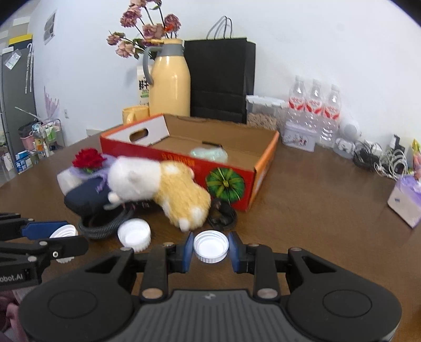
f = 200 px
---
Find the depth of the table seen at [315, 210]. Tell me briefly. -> Close to 29.6 cm.
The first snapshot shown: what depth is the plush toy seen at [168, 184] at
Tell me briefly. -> Somewhere near 23.4 cm.
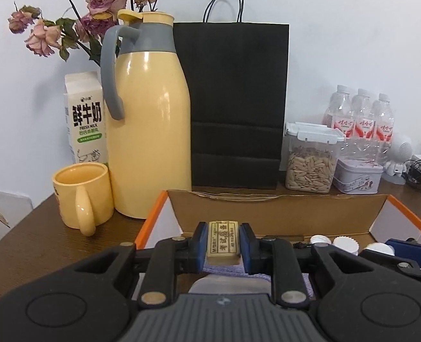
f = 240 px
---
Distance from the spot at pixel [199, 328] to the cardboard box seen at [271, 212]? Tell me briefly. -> Looks like 27.0 cm.
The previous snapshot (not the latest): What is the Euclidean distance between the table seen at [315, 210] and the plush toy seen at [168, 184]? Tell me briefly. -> About 24.0 cm, straight-line.
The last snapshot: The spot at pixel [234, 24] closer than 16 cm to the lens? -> no
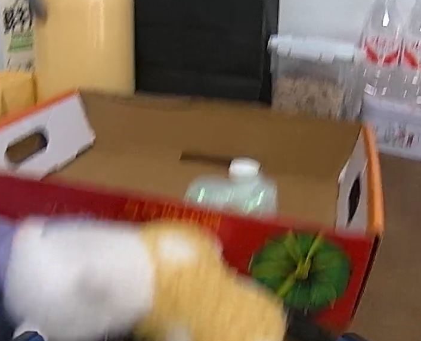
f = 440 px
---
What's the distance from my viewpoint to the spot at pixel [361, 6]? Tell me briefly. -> It's about 63.4 cm away.
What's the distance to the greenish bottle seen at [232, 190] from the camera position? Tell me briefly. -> It's roughly 29.6 cm from the lens.
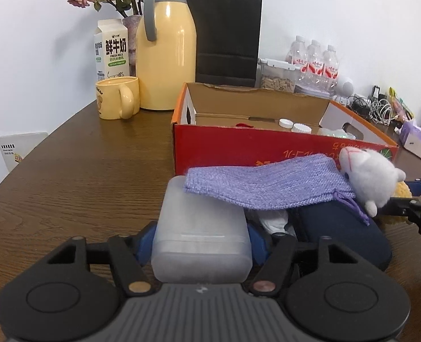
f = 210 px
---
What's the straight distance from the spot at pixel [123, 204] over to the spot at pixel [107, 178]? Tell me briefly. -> 5.7 cm
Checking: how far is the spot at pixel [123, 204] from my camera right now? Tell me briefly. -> Approximately 20.5 cm.
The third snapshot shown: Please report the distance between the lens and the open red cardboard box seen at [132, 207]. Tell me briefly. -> The camera is 25.9 cm from the open red cardboard box seen at [132, 207].
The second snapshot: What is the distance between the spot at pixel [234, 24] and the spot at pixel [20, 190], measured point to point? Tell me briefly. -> Somewhere around 89.4 cm.
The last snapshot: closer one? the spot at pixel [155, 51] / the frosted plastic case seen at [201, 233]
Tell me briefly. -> The frosted plastic case seen at [201, 233] is closer.
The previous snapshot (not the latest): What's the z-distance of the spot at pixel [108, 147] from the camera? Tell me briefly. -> About 51.3 cm from the camera.
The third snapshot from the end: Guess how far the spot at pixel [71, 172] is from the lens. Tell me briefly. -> Its depth is about 35.7 cm.
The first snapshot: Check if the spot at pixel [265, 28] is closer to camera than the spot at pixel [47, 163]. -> no
